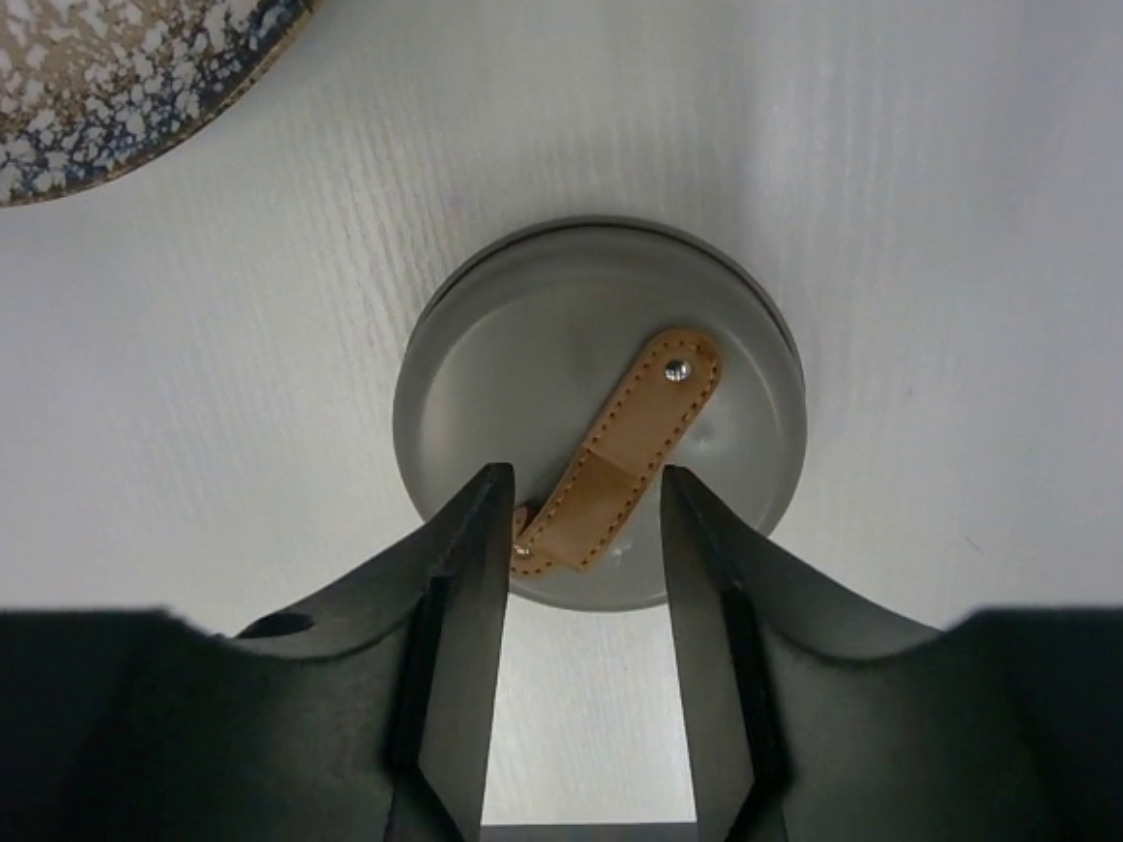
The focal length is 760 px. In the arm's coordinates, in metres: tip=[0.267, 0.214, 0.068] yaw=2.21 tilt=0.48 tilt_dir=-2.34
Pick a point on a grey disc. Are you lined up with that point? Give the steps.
Grey disc: at (523, 343)
Spot straight below the gripper: (599, 411)
Gap right in the image ≈ -0.018 m
Gap up in the image ≈ 0.016 m
Image right, in the arm's axes = (cos(yaw), sin(yaw)) = (cos(2.21), sin(2.21)) = (-0.597, 0.803)
Image up, in the arm's axes = (-sin(yaw), cos(yaw)) = (-0.803, -0.597)
Move = gap right · image right + gap up · image up = -0.018 · (-0.597, 0.803) + 0.016 · (-0.803, -0.597) = (-0.002, -0.024) m
Goal = tip + move = (0.267, 0.214) + (-0.002, -0.024) = (0.265, 0.190) m
Length of the move = √((-0.002)² + (-0.024)²) = 0.024 m
Lined up (within 0.02 m)? 0.024 ≥ 0.02, so no
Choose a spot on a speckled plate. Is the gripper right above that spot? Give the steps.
Speckled plate: at (119, 28)
Spot straight below the gripper: (599, 411)
Gap right in the image ≈ -0.107 m
Gap up in the image ≈ 0.086 m
Image right, in the arm's axes = (cos(yaw), sin(yaw)) = (cos(2.21), sin(2.21)) = (-0.597, 0.803)
Image up, in the arm's axes = (-sin(yaw), cos(yaw)) = (-0.803, -0.597)
Move = gap right · image right + gap up · image up = -0.107 · (-0.597, 0.803) + 0.086 · (-0.803, -0.597) = (-0.005, -0.137) m
Goal = tip + move = (0.267, 0.214) + (-0.005, -0.137) = (0.262, 0.077) m
Length of the move = √((-0.005)² + (-0.137)²) = 0.137 m
Lined up (within 0.02 m)? 0.137 ≥ 0.02, so no
